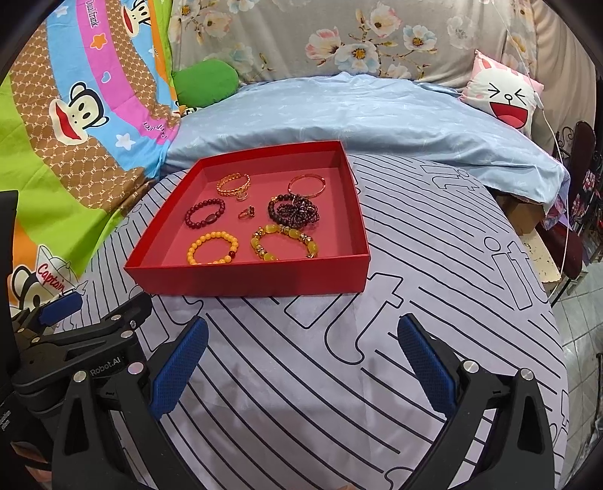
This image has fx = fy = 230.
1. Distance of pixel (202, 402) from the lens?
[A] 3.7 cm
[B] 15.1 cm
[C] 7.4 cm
B
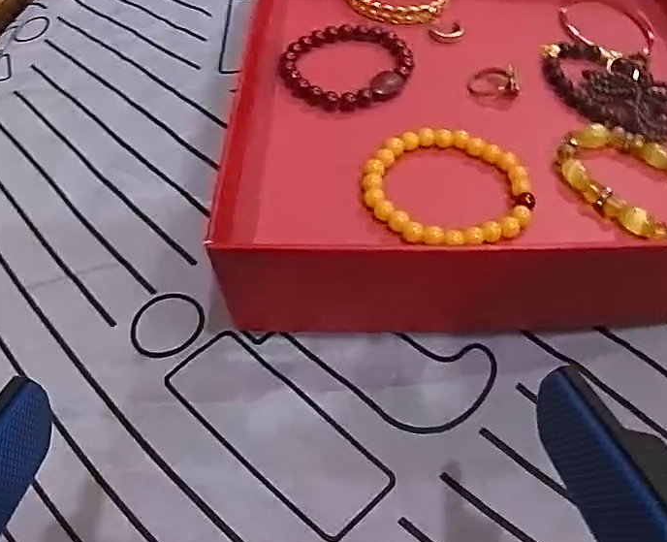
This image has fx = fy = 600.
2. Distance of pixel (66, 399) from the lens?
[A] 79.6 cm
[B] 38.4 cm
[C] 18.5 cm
C
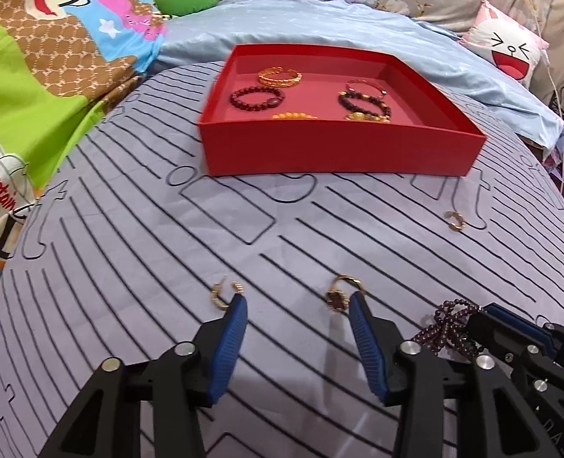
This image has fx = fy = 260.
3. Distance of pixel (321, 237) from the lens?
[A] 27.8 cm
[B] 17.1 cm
B
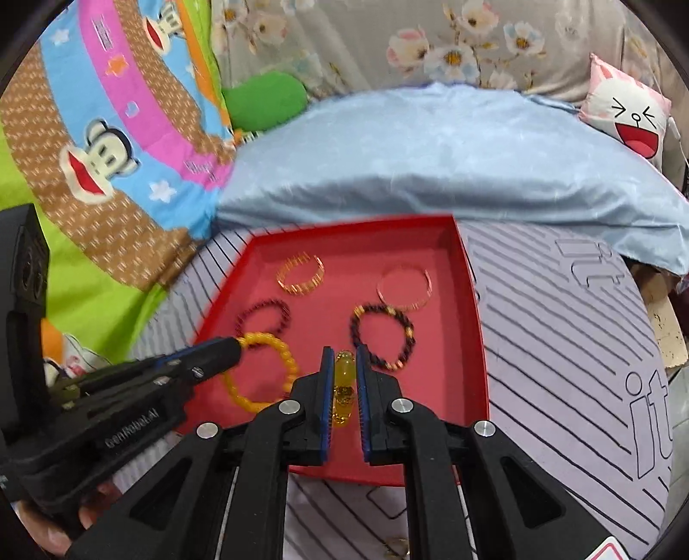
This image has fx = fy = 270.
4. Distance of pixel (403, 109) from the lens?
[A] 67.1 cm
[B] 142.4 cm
A
